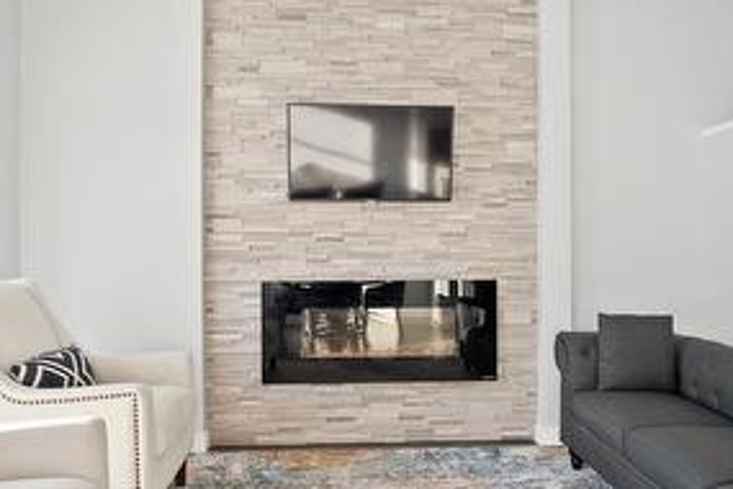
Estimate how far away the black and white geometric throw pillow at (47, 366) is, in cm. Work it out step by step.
Endpoints: (8, 374), (90, 363)
Real size ≈ 33.6 cm
Size in the image = √((90 - 8)² + (374 - 363)²) = 83 px
Focal length ≈ 650 px
Depth = focal length · real size / size in the image = 650 · 33.6 / 83 = 263.1 cm
